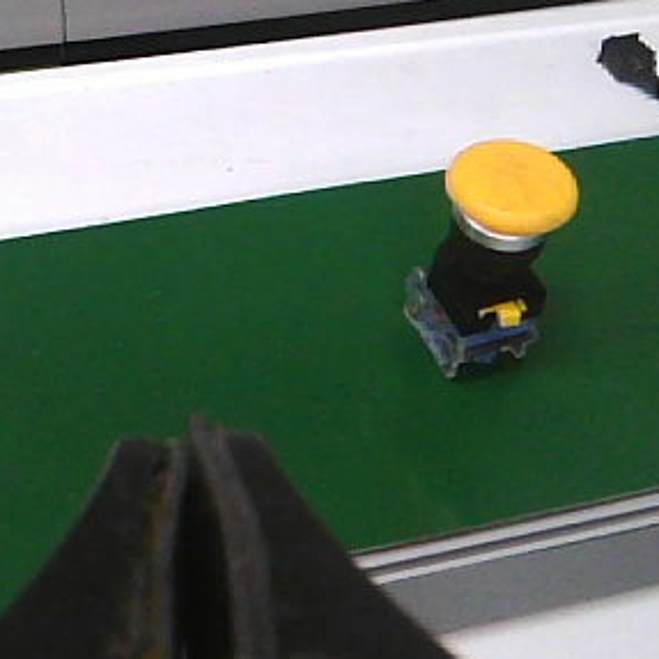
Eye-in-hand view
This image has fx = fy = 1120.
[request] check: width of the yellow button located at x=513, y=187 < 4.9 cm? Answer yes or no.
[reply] yes
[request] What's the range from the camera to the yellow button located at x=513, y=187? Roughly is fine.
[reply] around 32 cm
